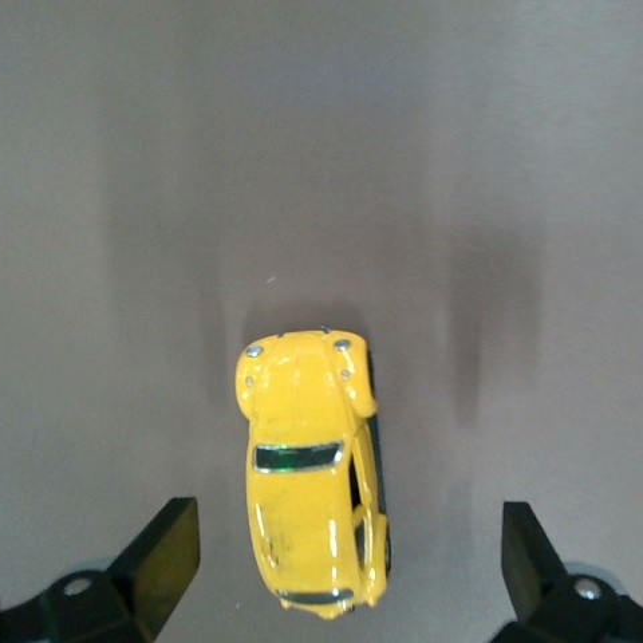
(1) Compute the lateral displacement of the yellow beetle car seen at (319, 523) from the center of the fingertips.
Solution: 1.1 centimetres to the left.
